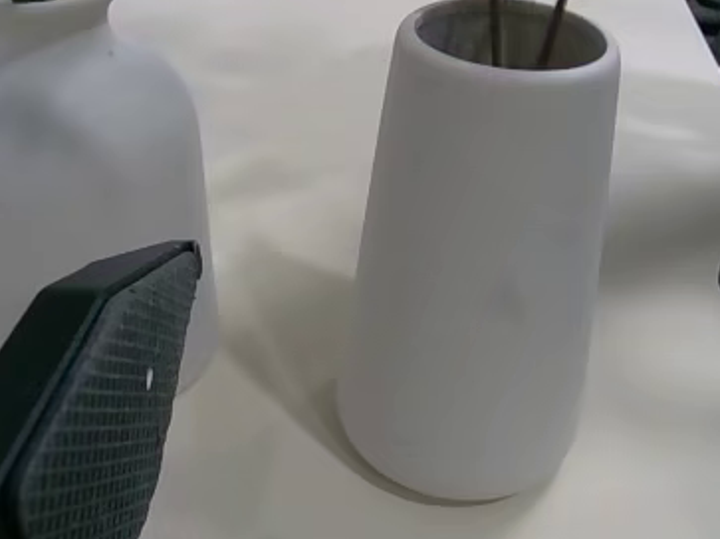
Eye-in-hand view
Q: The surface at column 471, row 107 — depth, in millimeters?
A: 178 mm
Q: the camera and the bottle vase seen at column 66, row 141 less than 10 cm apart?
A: No
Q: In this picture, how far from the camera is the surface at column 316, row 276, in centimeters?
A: 33.2 cm
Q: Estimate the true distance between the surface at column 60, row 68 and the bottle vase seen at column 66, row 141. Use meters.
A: 0.020 m
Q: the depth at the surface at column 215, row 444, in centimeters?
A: 26.4 cm
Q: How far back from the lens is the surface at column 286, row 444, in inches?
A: 10.4 in
